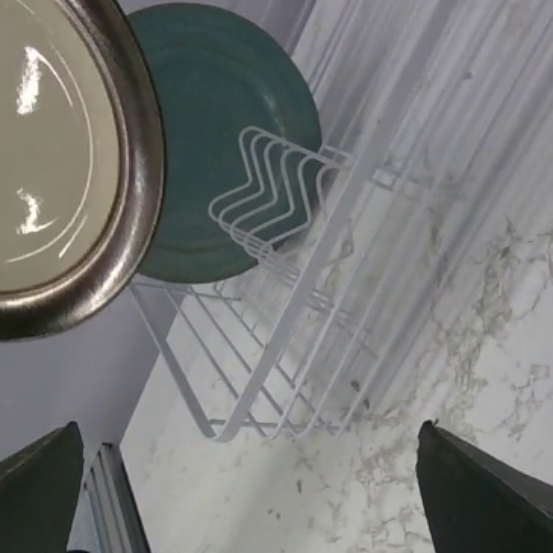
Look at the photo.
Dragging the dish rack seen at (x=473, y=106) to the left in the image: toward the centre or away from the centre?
toward the centre
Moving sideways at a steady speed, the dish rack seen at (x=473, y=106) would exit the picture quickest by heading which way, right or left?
right
